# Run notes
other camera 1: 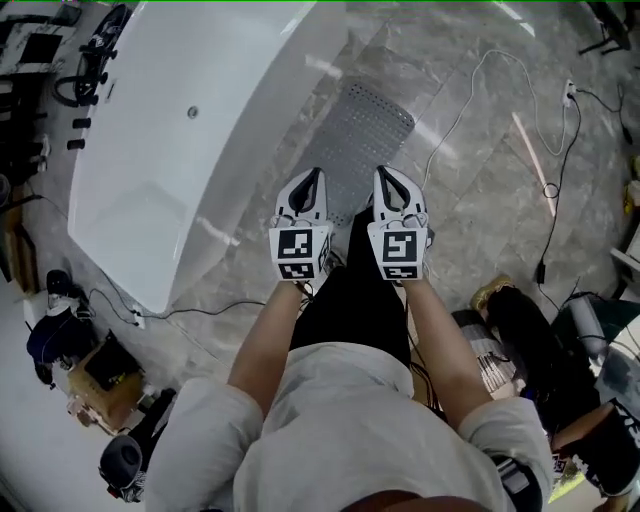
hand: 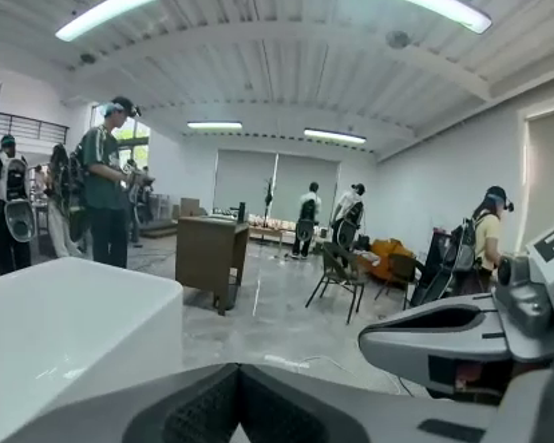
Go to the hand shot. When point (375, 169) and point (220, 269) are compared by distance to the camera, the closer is point (220, 269).
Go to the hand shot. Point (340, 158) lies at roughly four hundred eighty-eight centimetres from the camera.
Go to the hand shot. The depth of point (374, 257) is three hundred forty-five centimetres.
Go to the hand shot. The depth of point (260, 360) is one hundred two centimetres.
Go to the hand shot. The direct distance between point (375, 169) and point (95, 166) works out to five hundred twenty-nine centimetres.
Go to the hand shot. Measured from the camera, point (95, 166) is one hundred eleven centimetres away.
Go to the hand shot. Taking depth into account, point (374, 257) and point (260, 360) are three hundred three centimetres apart.
